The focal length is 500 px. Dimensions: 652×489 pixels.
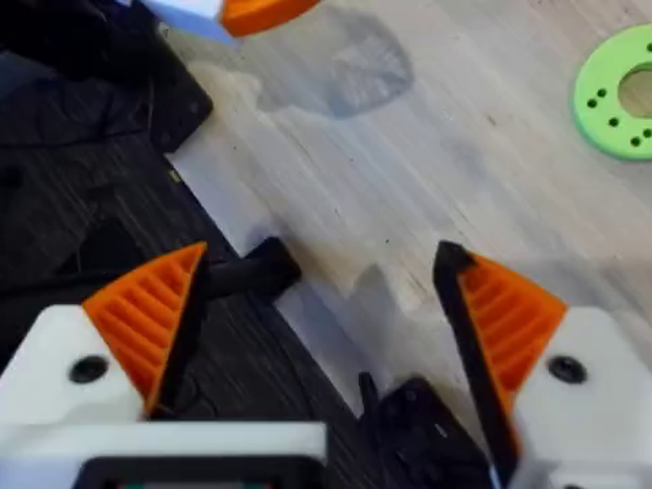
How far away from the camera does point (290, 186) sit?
43.9 centimetres

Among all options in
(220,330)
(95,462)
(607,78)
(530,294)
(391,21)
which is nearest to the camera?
(95,462)

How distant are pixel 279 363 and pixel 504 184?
1.038 m

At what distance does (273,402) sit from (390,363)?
98.7 centimetres

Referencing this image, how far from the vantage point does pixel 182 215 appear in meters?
1.395

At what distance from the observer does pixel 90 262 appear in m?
1.503

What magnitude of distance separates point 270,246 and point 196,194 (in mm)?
95

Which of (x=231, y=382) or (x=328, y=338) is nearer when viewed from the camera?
(x=328, y=338)

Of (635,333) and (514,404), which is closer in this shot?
(514,404)

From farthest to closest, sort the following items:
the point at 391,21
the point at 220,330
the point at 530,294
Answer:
the point at 220,330 → the point at 391,21 → the point at 530,294

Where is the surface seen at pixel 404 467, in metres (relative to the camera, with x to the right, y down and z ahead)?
(0.062, 0.179, 0.402)

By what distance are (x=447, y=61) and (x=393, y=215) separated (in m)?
0.128

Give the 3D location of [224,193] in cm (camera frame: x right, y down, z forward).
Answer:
(-9.4, -4.8, 46.0)

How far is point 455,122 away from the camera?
0.392 m

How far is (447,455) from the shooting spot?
1.282 feet

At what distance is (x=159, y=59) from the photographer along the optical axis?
46.5 cm

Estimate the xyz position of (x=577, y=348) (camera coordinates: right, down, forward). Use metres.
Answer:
(0.063, 0.026, 0.126)

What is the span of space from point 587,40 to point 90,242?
146.4 centimetres

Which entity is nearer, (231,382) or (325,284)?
(325,284)

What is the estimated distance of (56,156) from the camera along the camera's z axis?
1.528m

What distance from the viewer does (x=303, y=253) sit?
437mm

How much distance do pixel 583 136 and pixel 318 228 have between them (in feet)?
0.704

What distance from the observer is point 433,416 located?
0.395m
